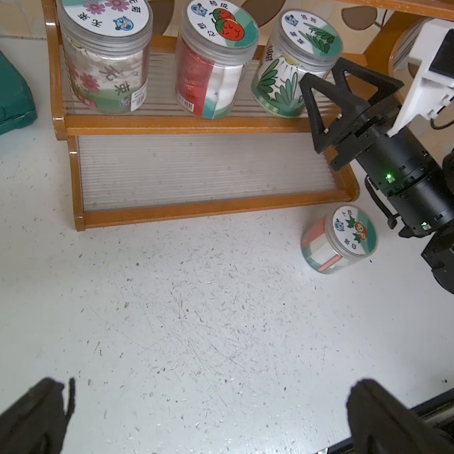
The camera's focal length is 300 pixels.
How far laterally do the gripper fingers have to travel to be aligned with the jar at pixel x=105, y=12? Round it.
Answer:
9 centimetres to the left.
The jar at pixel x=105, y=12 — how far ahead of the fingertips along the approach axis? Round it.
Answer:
26 centimetres.
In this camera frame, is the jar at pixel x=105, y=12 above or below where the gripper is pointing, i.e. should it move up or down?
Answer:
Up.
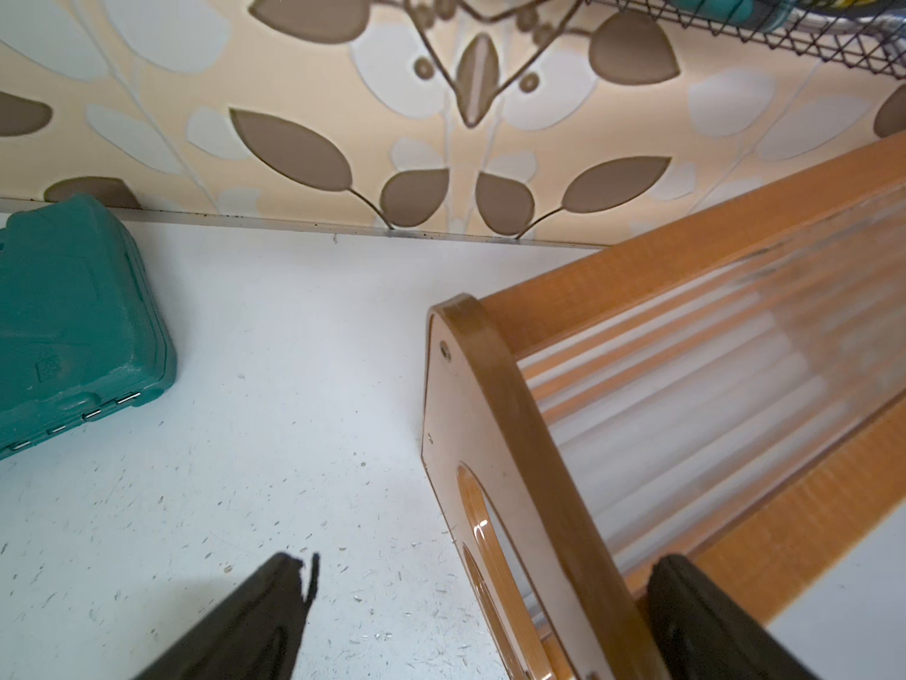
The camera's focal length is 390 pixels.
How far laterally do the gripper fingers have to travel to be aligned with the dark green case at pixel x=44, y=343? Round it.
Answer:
35 centimetres to the left.
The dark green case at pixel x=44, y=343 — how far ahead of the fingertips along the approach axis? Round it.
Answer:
22 centimetres.
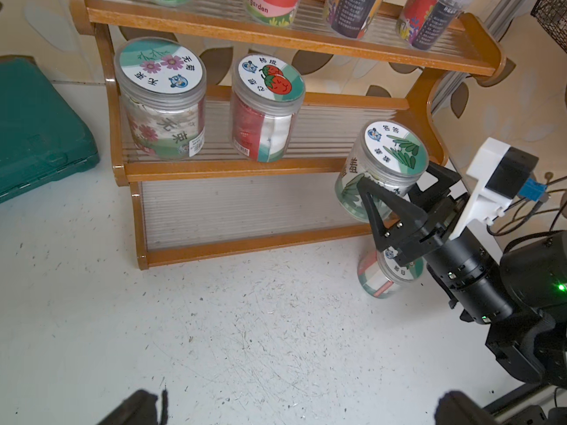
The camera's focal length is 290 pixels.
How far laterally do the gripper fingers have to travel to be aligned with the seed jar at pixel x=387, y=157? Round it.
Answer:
9 centimetres to the right.
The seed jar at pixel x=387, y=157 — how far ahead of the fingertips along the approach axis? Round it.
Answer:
26 centimetres.
